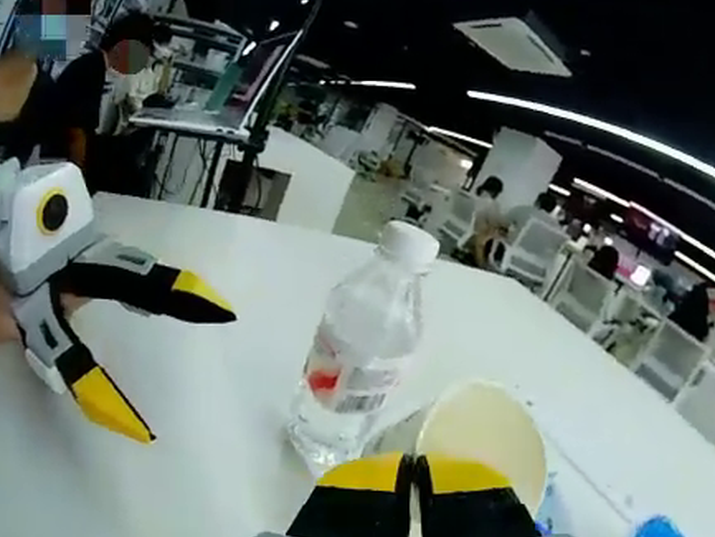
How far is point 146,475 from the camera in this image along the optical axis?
0.548ft

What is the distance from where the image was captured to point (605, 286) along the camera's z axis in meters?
2.076

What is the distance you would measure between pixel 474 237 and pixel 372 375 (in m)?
3.335

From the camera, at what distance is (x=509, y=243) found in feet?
8.972

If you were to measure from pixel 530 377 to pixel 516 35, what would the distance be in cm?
322.6

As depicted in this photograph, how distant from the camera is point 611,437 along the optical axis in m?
0.378

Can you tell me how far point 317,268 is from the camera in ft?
1.873

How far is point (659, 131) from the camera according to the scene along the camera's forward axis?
254.9 cm

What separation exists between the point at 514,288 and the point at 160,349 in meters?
0.941

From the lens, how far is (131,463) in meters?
0.169

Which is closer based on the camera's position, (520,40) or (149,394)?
(149,394)

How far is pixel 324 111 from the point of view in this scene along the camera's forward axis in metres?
5.066

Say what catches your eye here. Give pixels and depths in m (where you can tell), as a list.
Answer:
- cup [489, 428]
- bottle [362, 346]: 0.188 m

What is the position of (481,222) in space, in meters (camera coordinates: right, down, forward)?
(1.193, -0.466, 3.266)

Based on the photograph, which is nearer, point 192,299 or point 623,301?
point 192,299

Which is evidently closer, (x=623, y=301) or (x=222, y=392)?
(x=222, y=392)

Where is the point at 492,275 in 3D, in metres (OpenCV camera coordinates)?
(0.409, 0.016, 1.013)

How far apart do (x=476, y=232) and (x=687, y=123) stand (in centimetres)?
258.0
